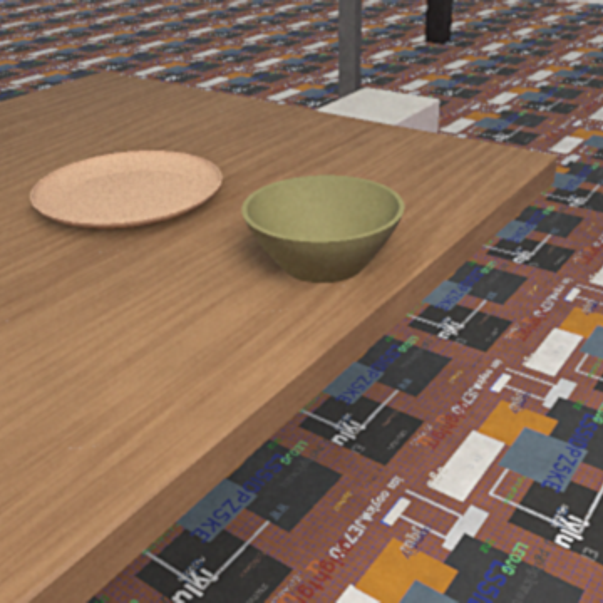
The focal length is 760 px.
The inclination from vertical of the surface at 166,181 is 90°.
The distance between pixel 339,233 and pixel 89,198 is 22.9 cm.
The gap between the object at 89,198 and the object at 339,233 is 7.5 cm.
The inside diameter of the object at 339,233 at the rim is 10.5 cm.
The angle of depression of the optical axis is 31°.
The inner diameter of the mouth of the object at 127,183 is 15.7 cm.
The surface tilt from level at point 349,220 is 57°.
